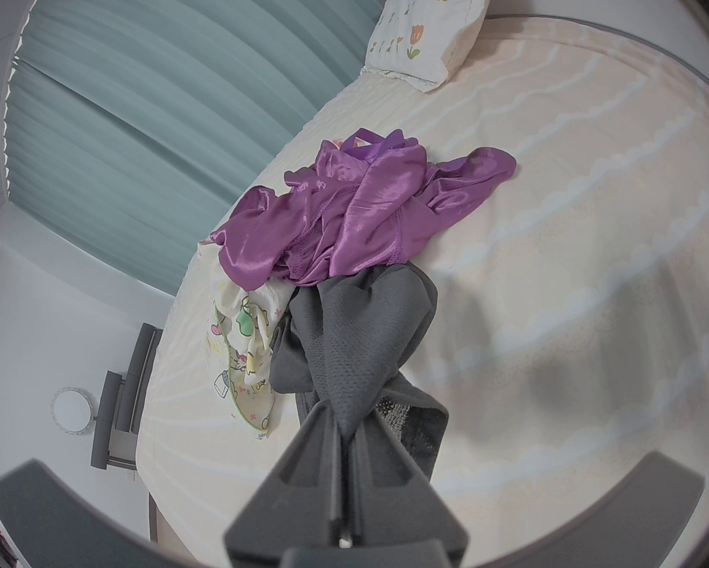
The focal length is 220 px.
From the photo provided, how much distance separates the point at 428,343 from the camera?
0.165 metres

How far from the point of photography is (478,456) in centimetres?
10.7

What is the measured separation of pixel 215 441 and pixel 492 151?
1.752 ft

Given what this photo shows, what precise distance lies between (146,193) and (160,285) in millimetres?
1321

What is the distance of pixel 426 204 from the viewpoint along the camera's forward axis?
0.628 ft

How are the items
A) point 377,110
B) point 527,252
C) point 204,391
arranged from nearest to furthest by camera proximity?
1. point 527,252
2. point 204,391
3. point 377,110

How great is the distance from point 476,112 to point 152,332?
119.76 inches

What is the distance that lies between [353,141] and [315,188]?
0.466 ft

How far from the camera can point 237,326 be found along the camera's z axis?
208mm

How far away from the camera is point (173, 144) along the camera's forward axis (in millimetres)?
1032

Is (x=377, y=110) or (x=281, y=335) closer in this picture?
(x=281, y=335)

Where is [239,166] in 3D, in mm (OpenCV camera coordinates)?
(-762, -794, 1283)

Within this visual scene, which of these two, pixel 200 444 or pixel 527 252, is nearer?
pixel 527 252

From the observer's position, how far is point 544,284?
0.126 metres

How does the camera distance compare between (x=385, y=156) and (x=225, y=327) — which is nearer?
(x=385, y=156)

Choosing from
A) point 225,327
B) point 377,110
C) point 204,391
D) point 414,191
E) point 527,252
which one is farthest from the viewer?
point 377,110

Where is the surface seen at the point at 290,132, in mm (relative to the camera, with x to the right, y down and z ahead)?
(-380, -924, 1173)

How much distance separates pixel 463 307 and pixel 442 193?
0.102 m

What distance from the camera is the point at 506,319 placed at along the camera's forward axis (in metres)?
0.135

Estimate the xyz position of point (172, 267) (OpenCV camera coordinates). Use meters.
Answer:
(-1.926, -0.181, 1.928)

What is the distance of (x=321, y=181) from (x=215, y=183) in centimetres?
160.6

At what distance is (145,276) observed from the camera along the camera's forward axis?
76.70 inches

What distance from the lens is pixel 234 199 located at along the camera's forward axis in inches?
57.96
